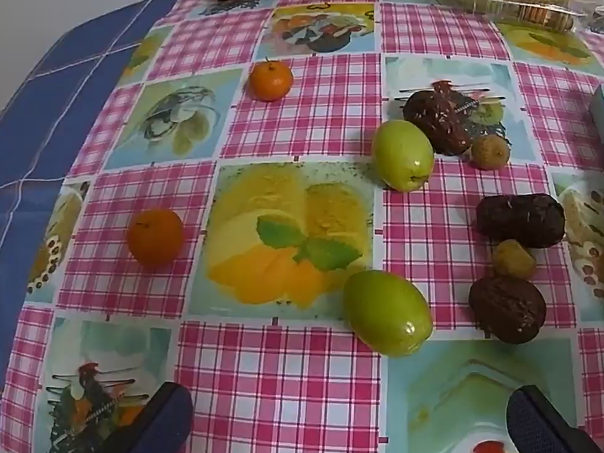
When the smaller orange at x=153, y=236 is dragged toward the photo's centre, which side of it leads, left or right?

Right

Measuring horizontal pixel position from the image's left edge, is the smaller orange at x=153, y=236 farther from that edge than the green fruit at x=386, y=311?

No

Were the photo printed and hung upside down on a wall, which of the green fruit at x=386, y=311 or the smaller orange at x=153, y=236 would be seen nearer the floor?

The smaller orange

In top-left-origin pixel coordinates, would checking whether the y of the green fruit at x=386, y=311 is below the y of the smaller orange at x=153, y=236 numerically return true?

No

